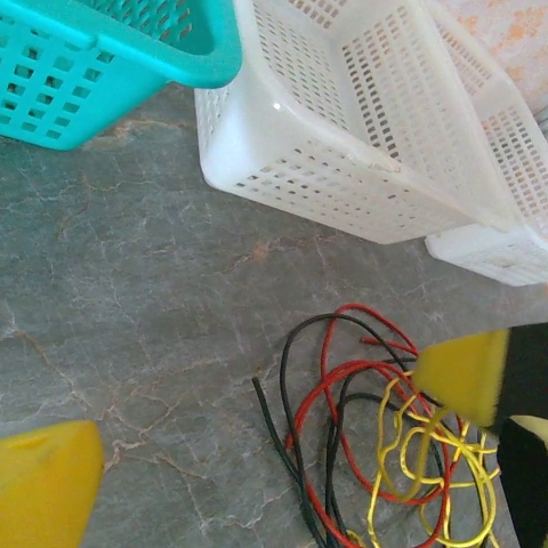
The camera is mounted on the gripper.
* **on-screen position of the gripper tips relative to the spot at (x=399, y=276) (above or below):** below
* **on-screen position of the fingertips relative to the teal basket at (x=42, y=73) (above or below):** below
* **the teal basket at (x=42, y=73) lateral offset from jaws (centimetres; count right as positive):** -10
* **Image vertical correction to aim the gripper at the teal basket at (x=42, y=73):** up
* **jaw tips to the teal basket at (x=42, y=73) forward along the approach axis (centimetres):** 12
